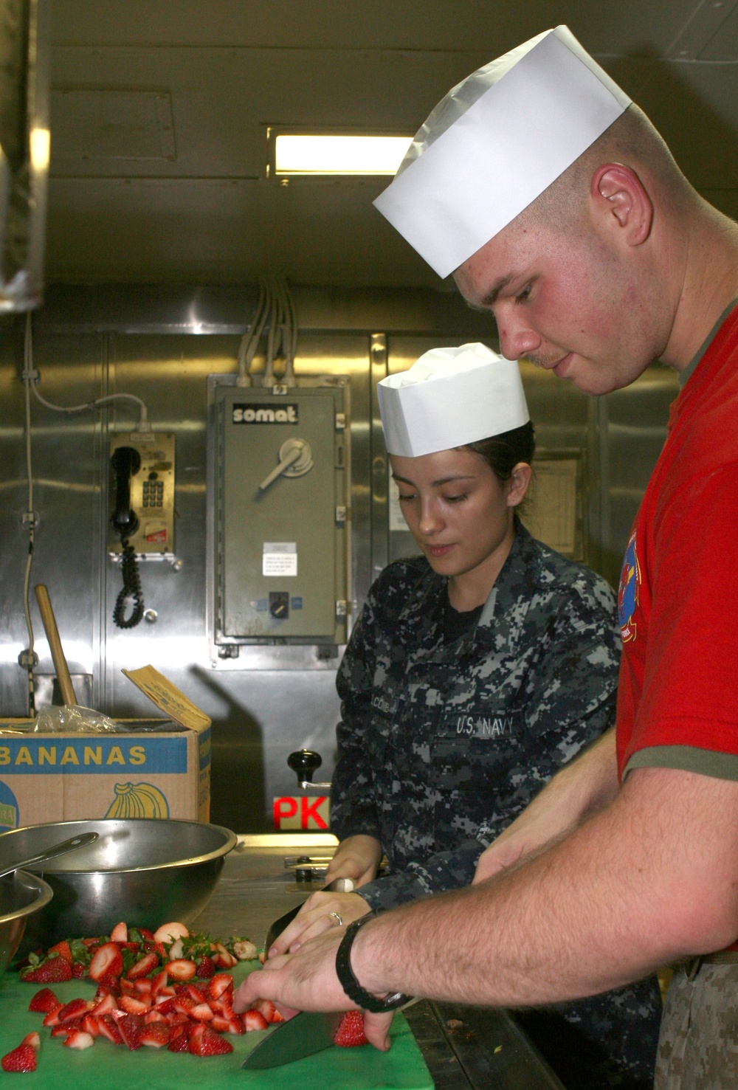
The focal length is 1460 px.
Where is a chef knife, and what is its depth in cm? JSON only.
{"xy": [294, 1040], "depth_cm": 150.9}
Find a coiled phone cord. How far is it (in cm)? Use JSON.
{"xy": [129, 590], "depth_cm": 348.4}
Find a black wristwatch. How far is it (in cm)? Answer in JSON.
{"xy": [352, 980], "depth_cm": 137.8}
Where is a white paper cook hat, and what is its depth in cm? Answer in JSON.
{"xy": [498, 146], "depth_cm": 153.9}
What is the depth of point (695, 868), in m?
1.188
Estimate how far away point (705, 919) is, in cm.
119.7
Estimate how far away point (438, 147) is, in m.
1.623
